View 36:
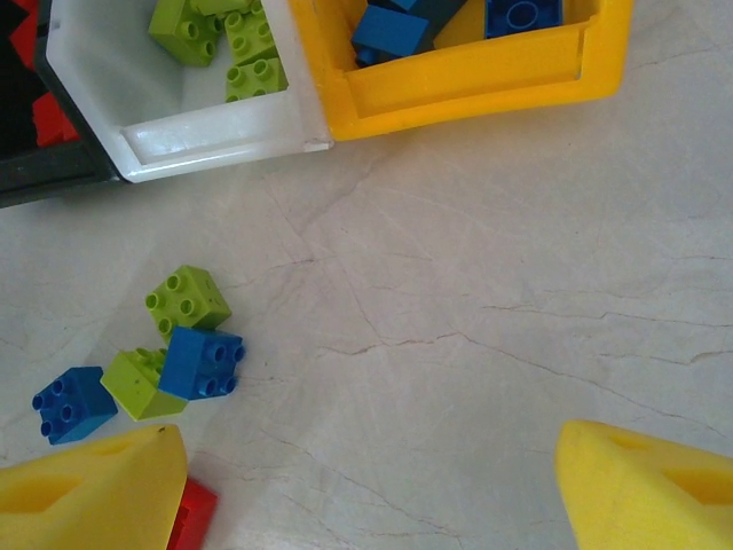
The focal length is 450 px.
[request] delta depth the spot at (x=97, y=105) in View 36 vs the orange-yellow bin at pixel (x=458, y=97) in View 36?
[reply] The spot at (x=97, y=105) in View 36 is farther by 3.7 centimetres.
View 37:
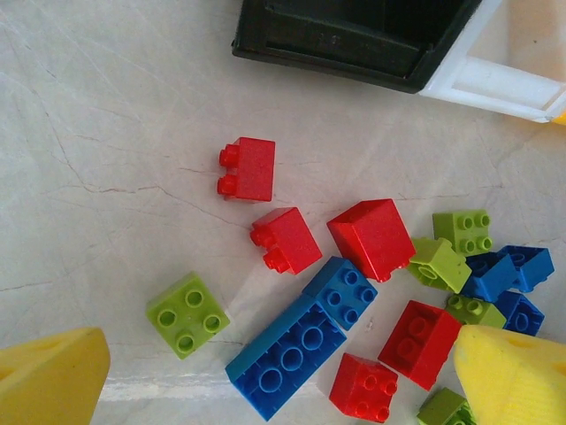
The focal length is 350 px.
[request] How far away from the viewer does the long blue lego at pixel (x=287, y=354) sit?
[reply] 19.7 centimetres.
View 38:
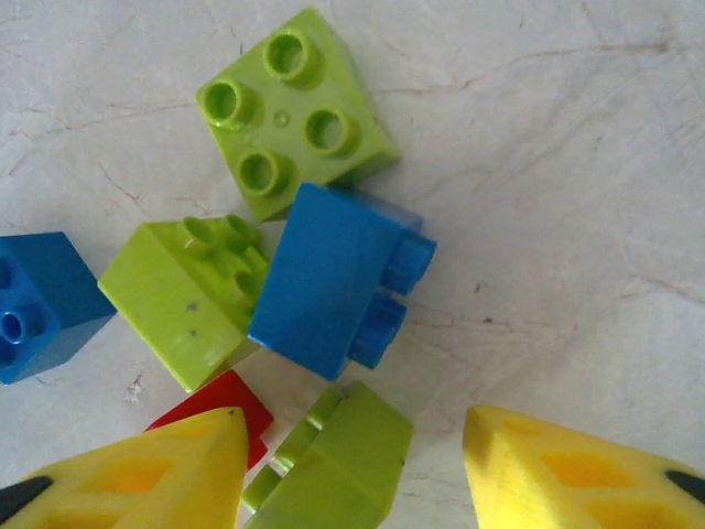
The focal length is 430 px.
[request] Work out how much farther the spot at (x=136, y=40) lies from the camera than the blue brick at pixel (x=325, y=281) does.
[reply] By about 4.0 centimetres.
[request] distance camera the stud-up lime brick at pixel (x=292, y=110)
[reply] That's 8.5 centimetres.
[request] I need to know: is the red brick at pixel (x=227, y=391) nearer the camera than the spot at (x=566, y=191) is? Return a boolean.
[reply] False
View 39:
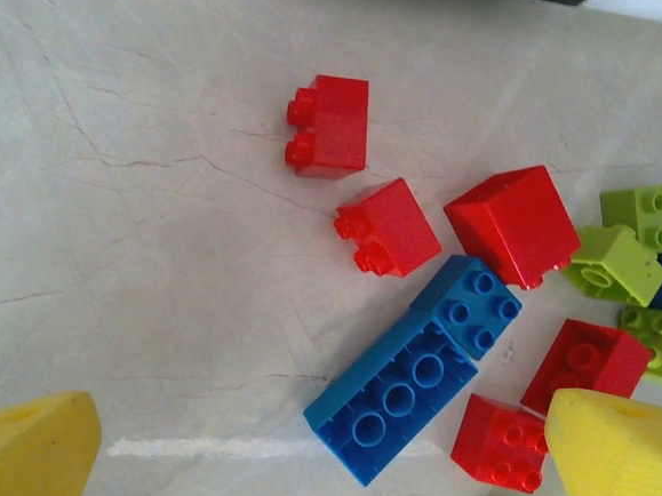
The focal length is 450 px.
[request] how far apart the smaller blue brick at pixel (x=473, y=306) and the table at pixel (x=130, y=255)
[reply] It's about 13.6 centimetres.
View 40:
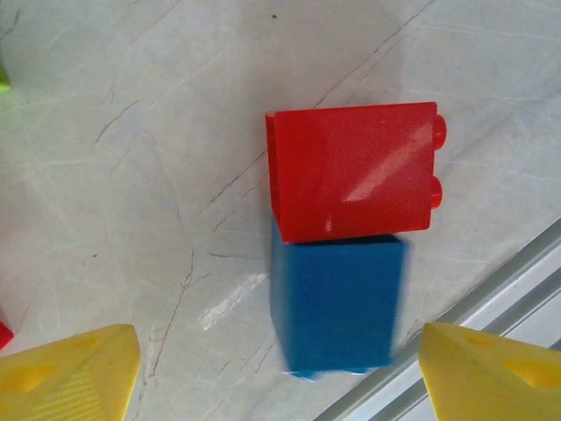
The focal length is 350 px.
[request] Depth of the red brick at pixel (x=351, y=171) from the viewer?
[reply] I'd estimate 8.1 centimetres.
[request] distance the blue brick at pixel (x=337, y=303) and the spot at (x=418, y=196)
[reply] 3.4 centimetres
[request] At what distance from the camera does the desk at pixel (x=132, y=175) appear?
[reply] 10.7 centimetres from the camera.
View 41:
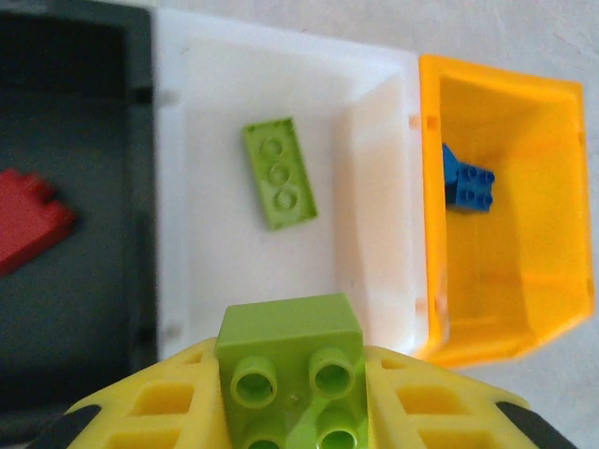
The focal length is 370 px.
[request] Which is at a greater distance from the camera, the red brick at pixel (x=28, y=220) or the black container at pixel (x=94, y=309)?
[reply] the black container
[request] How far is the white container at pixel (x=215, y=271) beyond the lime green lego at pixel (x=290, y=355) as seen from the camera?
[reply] 14.2 centimetres more distance.
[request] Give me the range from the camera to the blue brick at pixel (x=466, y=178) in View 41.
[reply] About 25.4 centimetres.
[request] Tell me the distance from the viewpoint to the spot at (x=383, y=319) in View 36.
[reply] Somewhere near 21.6 centimetres.
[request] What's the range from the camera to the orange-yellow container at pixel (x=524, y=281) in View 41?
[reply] It's about 24.7 centimetres away.
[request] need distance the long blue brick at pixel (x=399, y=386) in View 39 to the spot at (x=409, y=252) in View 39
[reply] I'd say 5.5 centimetres.
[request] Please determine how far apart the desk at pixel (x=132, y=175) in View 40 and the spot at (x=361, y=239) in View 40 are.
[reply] That's roughly 7.2 centimetres.
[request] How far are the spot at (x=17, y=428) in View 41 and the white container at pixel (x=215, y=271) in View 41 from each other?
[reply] My estimate is 11.0 centimetres.
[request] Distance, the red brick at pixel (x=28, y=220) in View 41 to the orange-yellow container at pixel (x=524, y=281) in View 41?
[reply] 28.9 centimetres
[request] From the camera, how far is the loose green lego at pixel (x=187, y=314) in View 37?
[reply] Maybe 17.7 centimetres.
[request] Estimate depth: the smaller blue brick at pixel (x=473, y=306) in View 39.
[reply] 18.5 centimetres from the camera.
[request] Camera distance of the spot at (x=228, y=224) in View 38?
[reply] 10.1 centimetres or so.
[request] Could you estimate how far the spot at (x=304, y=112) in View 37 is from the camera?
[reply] Its depth is about 22.1 centimetres.
